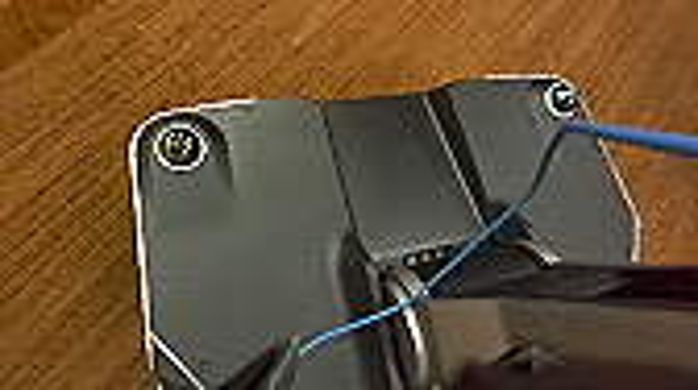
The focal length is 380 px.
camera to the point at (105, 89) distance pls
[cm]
68.6 centimeters.
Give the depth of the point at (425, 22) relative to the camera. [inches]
35.5 inches.
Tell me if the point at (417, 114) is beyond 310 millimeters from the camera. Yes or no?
Yes.
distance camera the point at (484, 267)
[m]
0.351 meters.
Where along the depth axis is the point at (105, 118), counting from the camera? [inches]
26.6 inches.
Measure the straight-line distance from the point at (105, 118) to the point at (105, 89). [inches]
2.2 inches.
